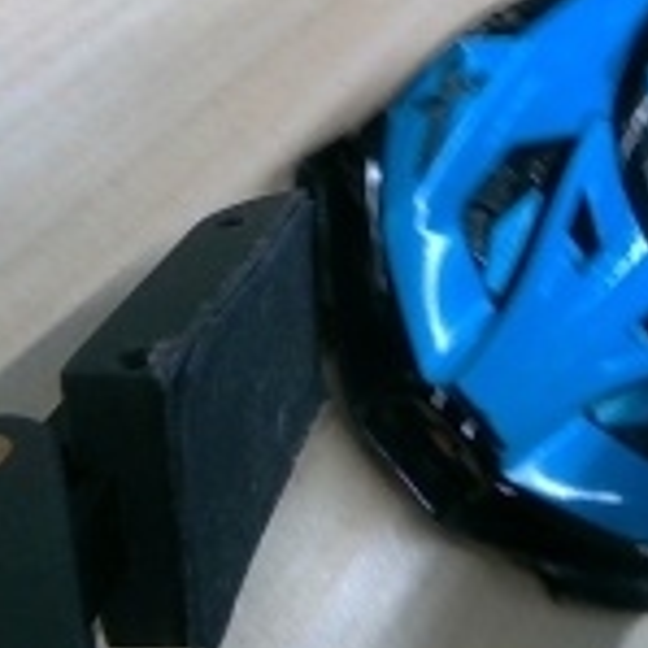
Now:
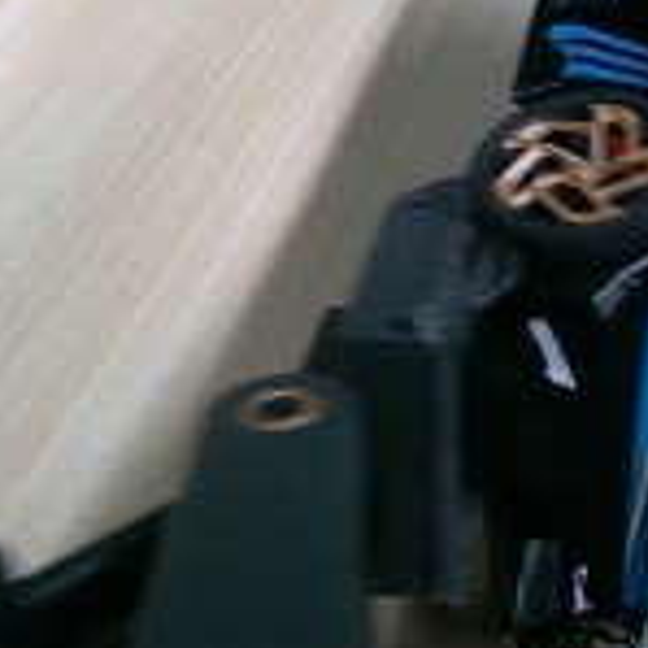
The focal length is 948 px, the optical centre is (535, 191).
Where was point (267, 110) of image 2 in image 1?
hidden
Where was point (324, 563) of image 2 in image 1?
on the gripper
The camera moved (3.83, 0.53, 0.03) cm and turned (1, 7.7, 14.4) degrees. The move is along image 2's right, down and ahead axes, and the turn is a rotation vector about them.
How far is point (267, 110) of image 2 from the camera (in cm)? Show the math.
Same point in image 1: hidden, so can't triangulate
Depth by eye ≈ 15.3 cm
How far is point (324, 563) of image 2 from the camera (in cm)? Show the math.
Same point in image 1: it moves with the camera, so can't triangulate
Depth by eye ≈ 5.4 cm
